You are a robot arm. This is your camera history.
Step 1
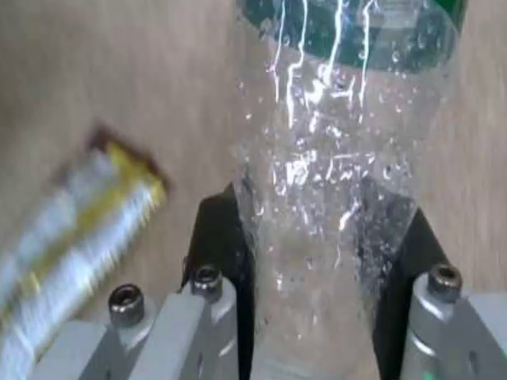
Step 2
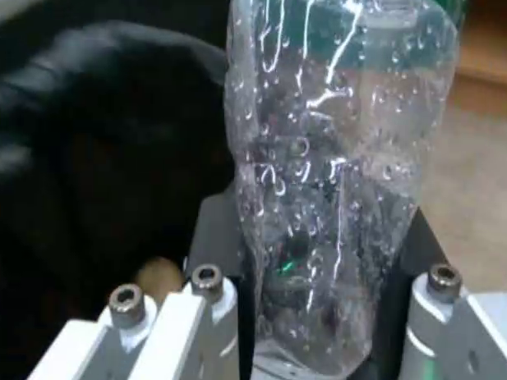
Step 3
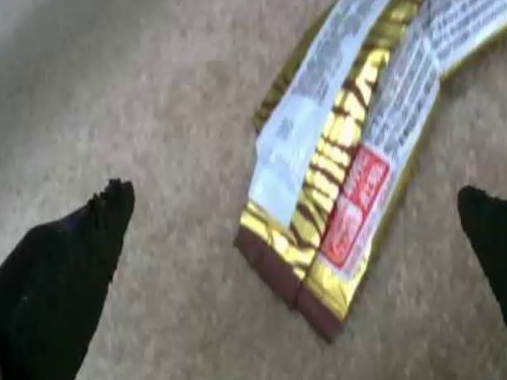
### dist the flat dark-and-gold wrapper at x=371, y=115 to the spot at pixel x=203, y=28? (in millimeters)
~115 mm

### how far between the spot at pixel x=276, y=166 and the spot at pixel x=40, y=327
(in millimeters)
~96 mm

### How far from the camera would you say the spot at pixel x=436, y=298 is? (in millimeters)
~133 mm

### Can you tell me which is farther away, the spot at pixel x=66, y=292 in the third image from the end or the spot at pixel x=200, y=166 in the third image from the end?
The spot at pixel x=200, y=166 in the third image from the end

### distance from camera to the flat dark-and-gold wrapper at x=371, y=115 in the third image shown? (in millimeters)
~142 mm

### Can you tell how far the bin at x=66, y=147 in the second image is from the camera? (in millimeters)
~274 mm

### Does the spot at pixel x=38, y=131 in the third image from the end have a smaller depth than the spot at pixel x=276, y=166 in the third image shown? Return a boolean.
False

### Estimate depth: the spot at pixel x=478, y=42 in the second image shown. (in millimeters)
~775 mm

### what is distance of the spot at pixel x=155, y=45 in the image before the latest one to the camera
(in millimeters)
~262 mm

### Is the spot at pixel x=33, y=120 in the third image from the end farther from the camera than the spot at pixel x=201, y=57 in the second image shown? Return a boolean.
True

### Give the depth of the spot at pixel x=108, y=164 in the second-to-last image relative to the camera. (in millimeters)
~299 mm

